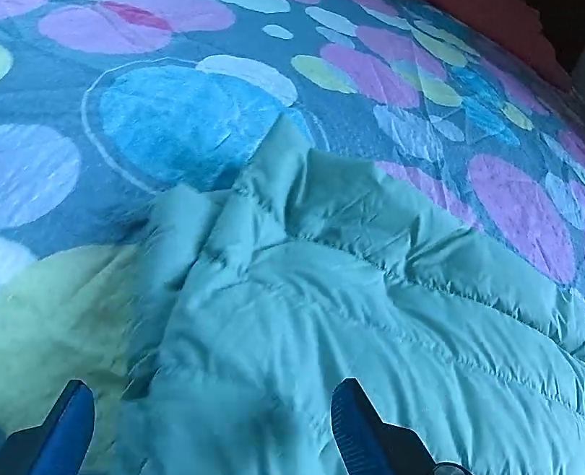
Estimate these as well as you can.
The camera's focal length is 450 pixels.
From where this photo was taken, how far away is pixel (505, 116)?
About 0.577 m.
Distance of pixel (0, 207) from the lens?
Its depth is about 0.173 m.
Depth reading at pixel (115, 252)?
0.187 m, roughly.
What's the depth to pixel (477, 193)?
It's roughly 0.379 m from the lens.
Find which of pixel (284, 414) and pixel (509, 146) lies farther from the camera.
pixel (509, 146)
